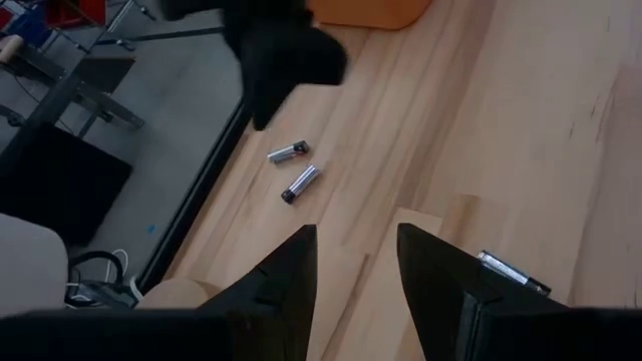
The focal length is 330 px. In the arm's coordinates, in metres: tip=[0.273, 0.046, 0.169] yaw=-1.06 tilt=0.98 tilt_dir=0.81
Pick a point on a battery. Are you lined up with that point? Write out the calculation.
Battery: pixel (297, 187)
Where the gripper would land if it went straight down: (431, 322)
Error right in the image ≈ -0.113 m
Error up in the image ≈ 0.142 m
Image right, in the arm's axes = (cos(yaw), sin(yaw)) = (cos(-1.06), sin(-1.06)) = (0.489, -0.872)
Image up, in the arm's axes = (-sin(yaw), cos(yaw)) = (0.872, 0.489)
Move = error right · image right + error up · image up = -0.113 · (0.489, -0.872) + 0.142 · (0.872, 0.489) = (0.069, 0.168) m
Target = tip + move = (0.273, 0.046) + (0.069, 0.168) = (0.342, 0.214) m
Distance to move = √(0.069² + 0.168²) = 0.182 m
Lined up (within 0.02 m)? 0.182 ≥ 0.02, so no
